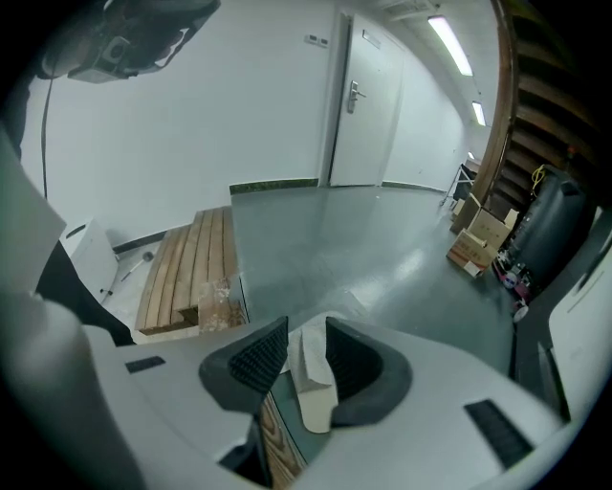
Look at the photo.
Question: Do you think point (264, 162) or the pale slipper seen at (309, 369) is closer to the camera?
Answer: the pale slipper seen at (309, 369)

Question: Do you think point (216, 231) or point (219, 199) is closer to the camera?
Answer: point (216, 231)

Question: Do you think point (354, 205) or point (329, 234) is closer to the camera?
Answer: point (329, 234)

